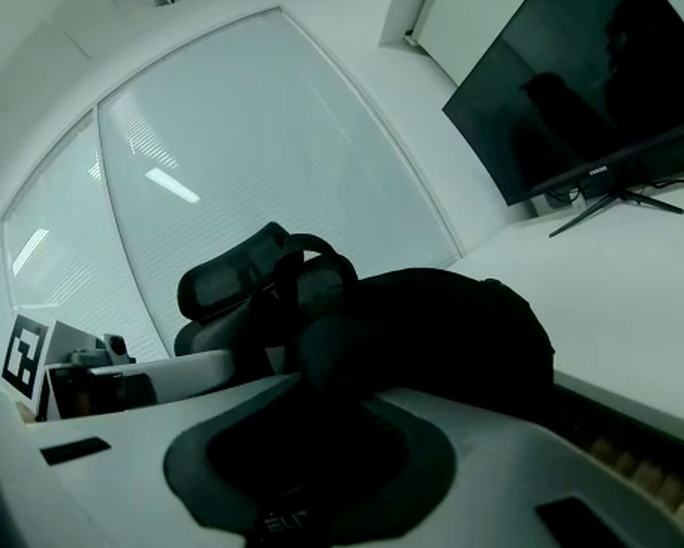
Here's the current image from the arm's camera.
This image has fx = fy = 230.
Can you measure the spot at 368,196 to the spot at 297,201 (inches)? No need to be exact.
11 in
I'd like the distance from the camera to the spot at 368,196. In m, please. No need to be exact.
0.84 m
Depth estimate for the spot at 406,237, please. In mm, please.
855 mm
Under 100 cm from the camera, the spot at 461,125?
yes
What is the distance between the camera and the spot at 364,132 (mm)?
838 mm
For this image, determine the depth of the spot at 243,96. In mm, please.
779 mm
